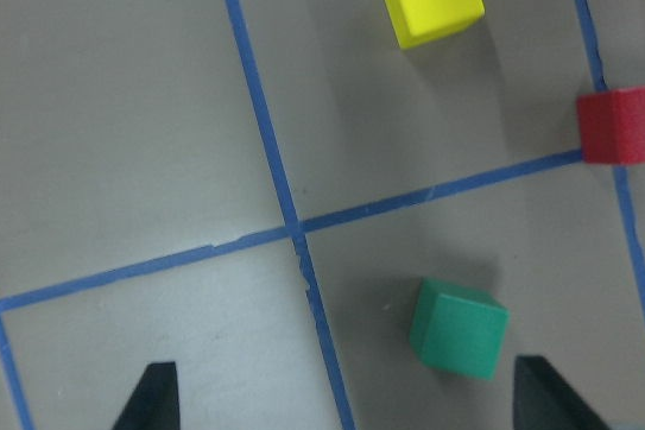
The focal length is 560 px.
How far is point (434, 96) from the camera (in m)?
0.40
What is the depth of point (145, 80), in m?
0.40
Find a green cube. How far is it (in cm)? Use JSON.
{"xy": [460, 322], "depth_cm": 36.1}
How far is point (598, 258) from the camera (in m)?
0.41
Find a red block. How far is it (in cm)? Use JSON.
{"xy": [626, 124], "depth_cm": 35.2}
